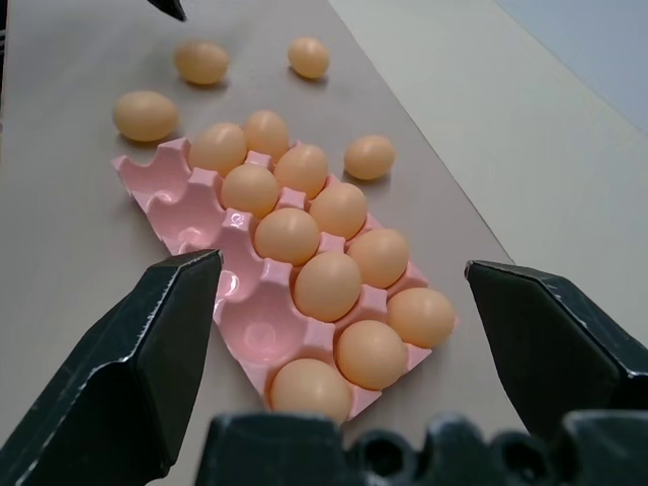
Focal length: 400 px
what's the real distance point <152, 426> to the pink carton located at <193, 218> 22.0 cm.
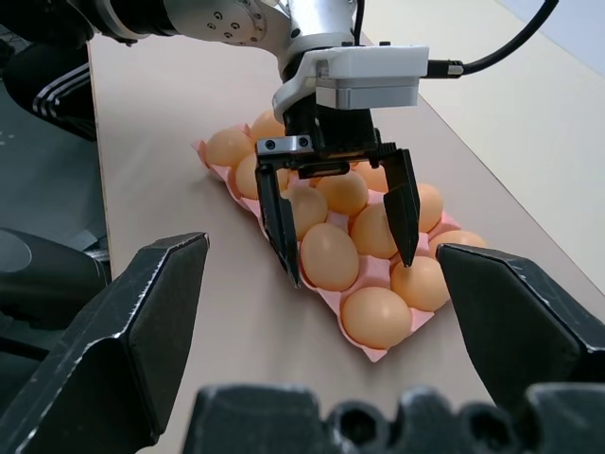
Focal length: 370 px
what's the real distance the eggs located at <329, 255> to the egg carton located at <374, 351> 6.7 cm.
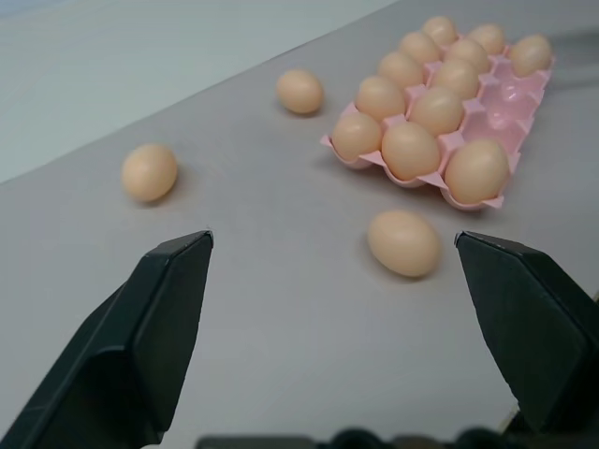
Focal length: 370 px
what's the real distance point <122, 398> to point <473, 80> 34.3 cm.
